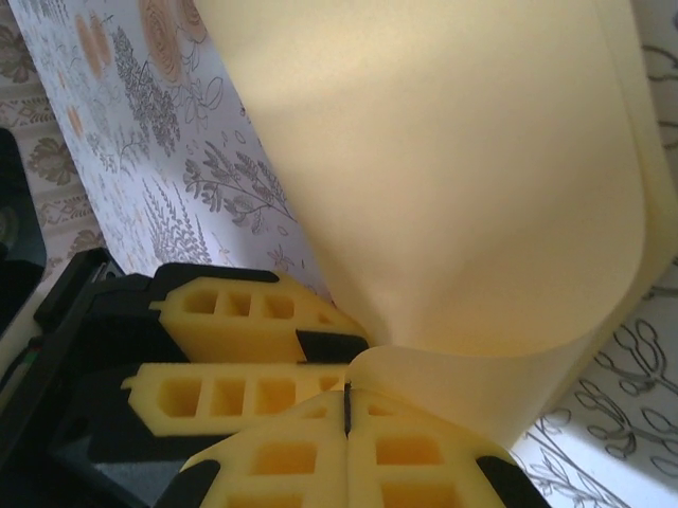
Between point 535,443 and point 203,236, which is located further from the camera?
point 203,236

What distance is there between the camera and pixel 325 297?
14.3 cm

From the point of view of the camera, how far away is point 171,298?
125 mm

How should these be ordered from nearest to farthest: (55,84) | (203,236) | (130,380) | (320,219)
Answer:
(130,380)
(320,219)
(203,236)
(55,84)

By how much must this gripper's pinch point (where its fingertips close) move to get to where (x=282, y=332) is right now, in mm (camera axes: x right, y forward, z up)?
(-19, 28, 12)

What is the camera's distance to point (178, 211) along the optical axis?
0.248 metres

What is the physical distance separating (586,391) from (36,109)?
72.2 centimetres

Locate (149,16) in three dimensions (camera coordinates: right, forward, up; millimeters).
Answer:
(-82, 174, 101)

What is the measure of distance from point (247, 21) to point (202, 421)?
0.345 feet

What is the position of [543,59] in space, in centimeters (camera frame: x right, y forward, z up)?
(3.0, 6.1, 2.9)

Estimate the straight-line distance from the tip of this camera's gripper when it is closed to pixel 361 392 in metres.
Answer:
0.009

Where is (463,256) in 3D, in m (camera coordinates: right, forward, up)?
(0.026, 0.087, -0.001)

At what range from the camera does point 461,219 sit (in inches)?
3.31

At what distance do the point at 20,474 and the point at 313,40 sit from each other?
117 millimetres

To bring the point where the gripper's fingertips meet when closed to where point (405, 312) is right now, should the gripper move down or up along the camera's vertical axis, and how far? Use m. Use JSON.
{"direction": "up", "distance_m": 0.020}

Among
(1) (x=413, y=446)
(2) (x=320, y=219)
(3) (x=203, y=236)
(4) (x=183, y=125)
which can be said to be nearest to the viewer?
(1) (x=413, y=446)

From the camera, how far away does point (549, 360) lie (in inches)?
3.10

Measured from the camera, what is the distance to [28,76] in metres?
0.558

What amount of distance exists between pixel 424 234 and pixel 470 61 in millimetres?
37

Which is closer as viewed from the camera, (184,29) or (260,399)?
(260,399)

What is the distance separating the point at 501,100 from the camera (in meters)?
0.068

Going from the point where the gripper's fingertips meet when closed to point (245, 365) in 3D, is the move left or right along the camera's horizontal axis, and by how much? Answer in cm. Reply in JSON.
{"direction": "left", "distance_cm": 2.7}

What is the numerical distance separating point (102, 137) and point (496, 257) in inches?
14.84

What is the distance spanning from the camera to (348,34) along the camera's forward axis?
0.089m

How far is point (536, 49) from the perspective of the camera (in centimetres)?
6.1
